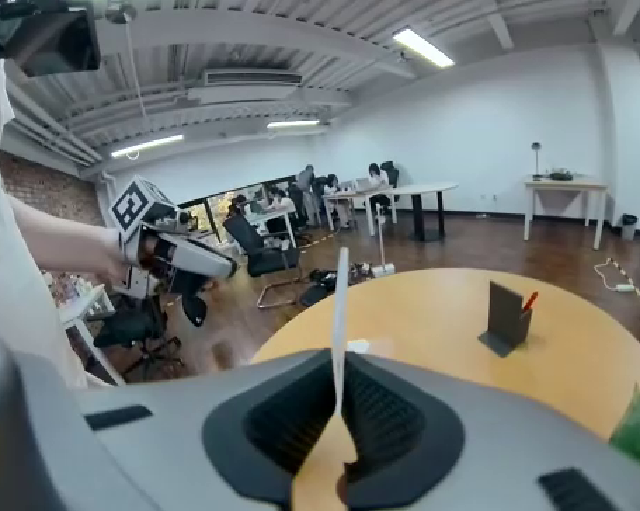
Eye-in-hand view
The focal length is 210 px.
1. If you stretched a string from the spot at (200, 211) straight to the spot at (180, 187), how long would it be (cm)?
roughly 74.5 centimetres
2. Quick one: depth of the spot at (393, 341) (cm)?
roughly 50.9 centimetres
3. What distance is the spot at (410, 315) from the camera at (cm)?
roughly 58.2 centimetres
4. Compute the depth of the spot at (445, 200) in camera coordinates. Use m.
roughly 3.558 metres
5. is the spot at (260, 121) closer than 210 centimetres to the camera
no
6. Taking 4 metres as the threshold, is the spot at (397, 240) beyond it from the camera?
no
